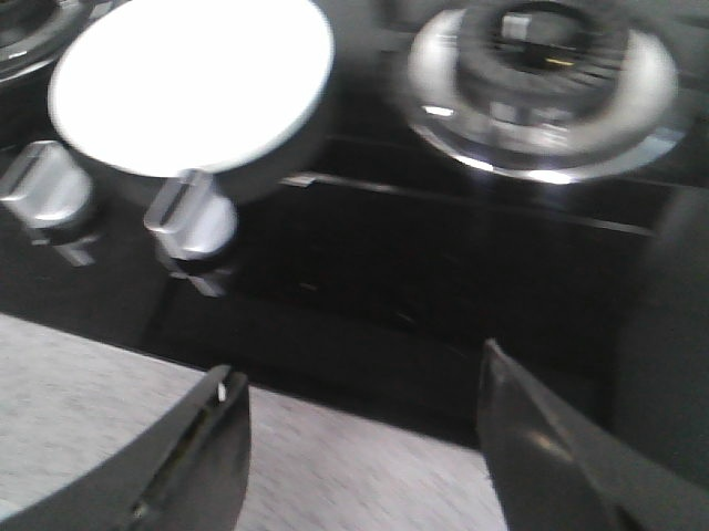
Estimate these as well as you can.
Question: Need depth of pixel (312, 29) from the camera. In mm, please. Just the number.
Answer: 372

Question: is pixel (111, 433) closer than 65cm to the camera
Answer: Yes.

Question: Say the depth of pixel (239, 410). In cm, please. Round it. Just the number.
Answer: 10

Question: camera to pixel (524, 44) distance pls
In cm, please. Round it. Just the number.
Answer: 32

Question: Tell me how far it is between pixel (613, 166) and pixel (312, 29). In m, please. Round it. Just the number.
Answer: 0.21

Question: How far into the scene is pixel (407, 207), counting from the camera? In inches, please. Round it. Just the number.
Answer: 12

